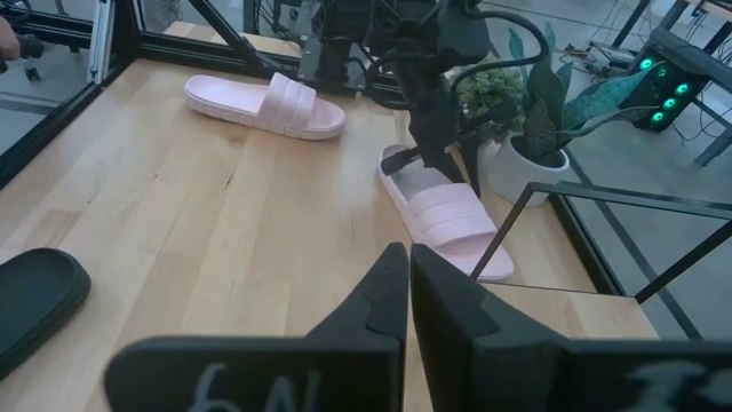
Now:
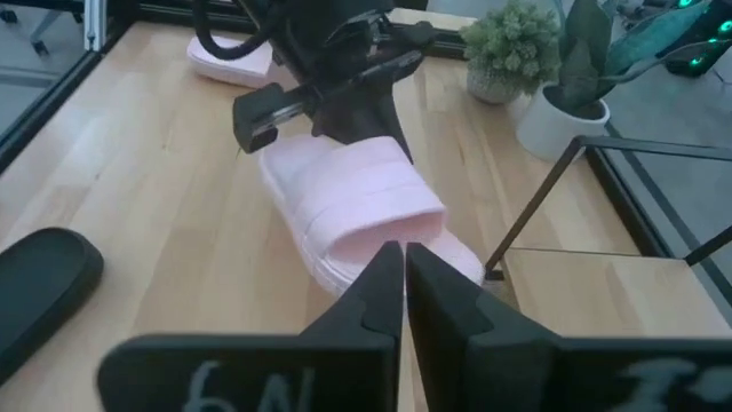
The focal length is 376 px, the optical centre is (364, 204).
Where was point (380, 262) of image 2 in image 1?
on the gripper
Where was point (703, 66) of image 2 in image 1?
[665, 123]
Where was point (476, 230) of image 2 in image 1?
hidden
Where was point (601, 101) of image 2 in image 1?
[561, 151]
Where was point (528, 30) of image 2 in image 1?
[497, 86]
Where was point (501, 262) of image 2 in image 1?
hidden
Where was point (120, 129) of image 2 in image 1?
[115, 158]
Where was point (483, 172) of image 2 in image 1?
hidden
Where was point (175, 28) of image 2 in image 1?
[174, 66]
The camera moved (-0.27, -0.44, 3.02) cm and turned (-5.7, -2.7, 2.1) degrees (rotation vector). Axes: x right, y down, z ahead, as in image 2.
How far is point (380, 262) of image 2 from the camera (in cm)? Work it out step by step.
Match in image 1: it moves with the camera, so can't triangulate
Depth ≈ 9.2 cm
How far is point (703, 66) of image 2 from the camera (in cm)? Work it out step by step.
Match in image 1: (665, 123)
Lens distortion: small
Corrected for the turn = (665, 123) rotated by (5.7, 2.7, -2.1) degrees = (701, 66)
Disparity in x = 701 - 703 = -2 px, too small to triangulate
Depth ≈ 268.7 cm
